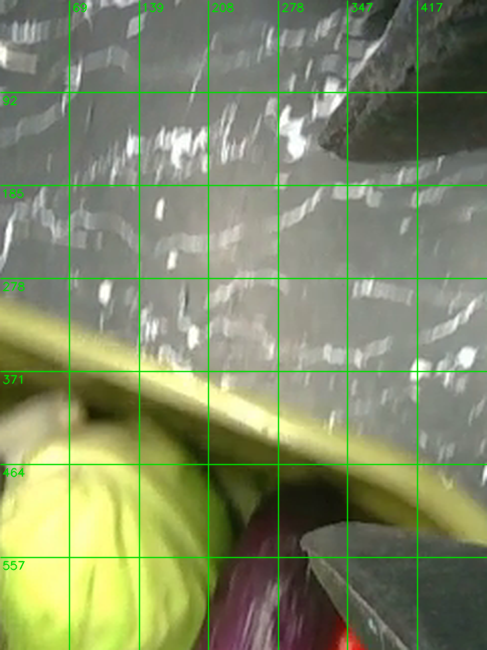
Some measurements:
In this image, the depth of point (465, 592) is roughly 11 centimeters.
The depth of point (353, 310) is 41 centimeters.
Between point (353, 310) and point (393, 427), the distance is 6 centimeters.
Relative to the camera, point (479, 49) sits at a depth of 9 centimeters.
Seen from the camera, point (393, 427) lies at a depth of 40 centimeters.
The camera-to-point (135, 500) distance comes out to 29 centimeters.
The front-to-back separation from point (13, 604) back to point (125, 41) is 17 centimeters.
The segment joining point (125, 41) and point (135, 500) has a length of 26 centimeters.
